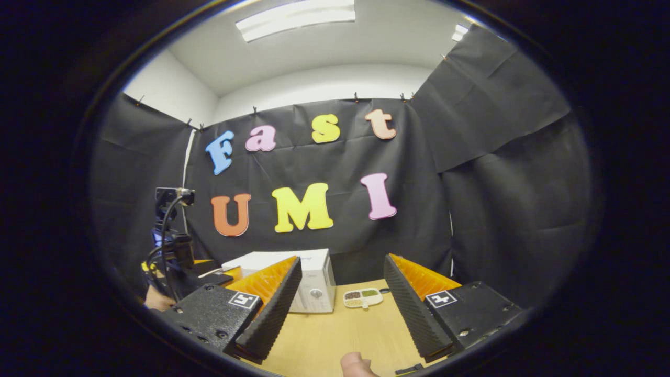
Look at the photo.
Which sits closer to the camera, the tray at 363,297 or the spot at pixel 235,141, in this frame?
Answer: The tray at 363,297 is closest.
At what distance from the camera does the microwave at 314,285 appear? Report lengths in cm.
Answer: I'd say 48.3 cm.
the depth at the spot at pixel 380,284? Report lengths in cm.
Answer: Maybe 69.2 cm.
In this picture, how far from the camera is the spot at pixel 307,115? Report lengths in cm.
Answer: Looks like 112.9 cm.
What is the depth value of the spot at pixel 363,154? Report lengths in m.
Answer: 1.025 m or so.
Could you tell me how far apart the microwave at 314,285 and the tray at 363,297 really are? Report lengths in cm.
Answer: roughly 26.3 cm
